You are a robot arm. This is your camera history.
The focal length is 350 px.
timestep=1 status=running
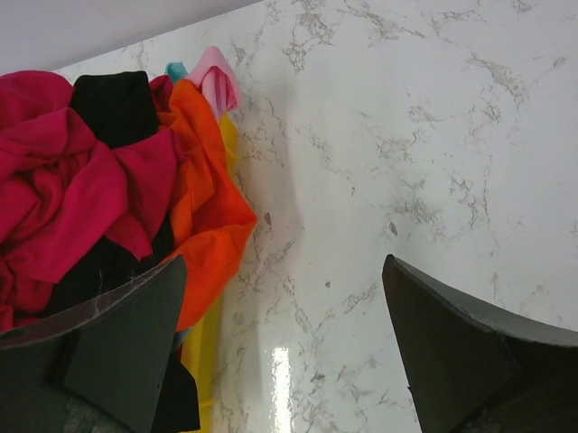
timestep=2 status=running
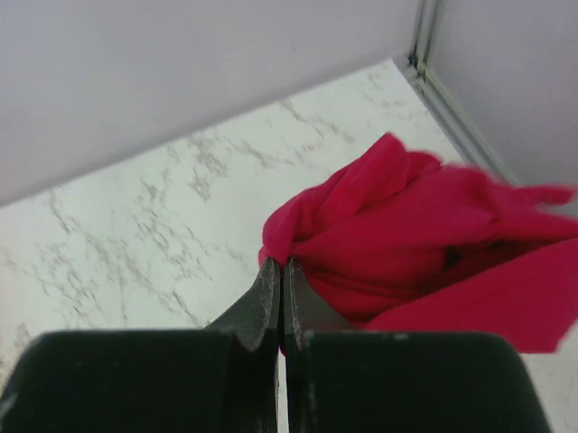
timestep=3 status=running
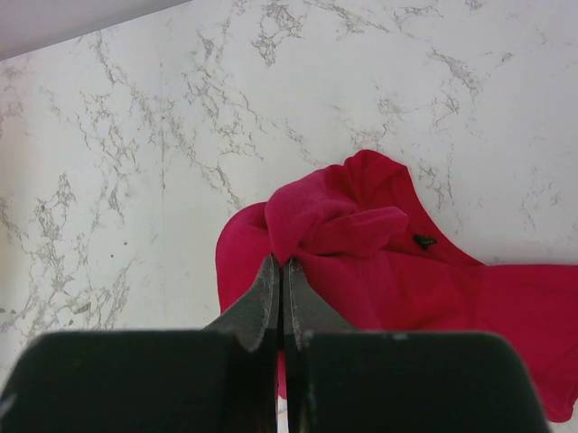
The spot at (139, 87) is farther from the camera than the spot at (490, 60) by 10.8 centimeters.
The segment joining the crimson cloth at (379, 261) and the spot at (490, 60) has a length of 25.3 centimeters.
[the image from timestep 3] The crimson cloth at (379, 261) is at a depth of 30.1 centimeters.
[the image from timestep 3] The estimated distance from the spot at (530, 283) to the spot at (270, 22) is 40.9 centimeters.
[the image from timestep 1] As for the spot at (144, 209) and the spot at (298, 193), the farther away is the spot at (298, 193).
